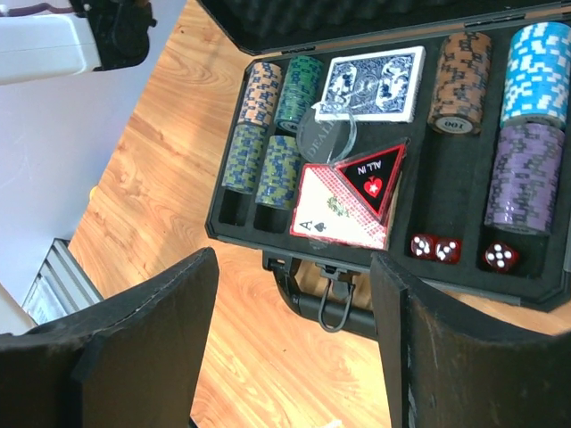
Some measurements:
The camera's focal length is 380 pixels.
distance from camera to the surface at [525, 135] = 23.7 cm
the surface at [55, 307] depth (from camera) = 67.0 cm
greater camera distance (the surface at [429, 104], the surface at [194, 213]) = the surface at [194, 213]
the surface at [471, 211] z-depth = 26.3 cm
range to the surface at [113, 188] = 65.0 cm
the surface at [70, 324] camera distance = 8.0 cm
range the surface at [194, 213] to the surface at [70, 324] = 44.5 cm
